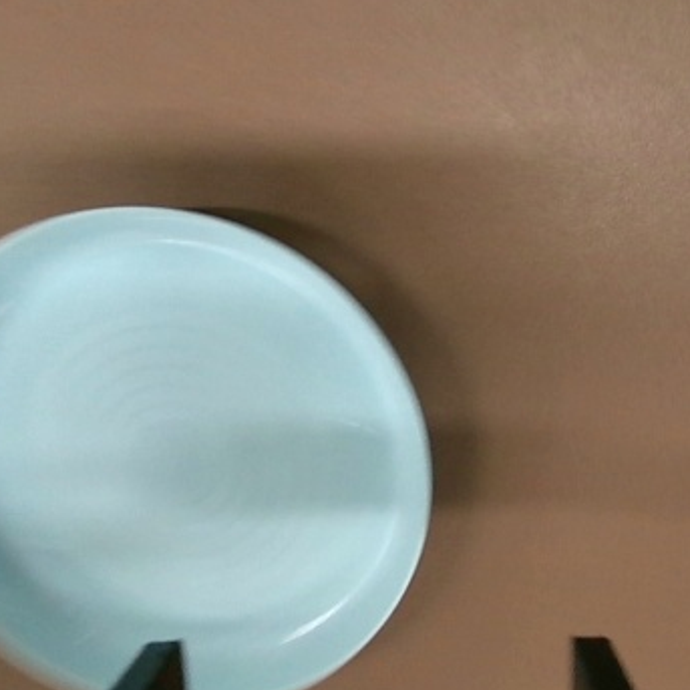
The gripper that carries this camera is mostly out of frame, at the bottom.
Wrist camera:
The separation between the fingertips and the plate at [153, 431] measures 13.7 cm.
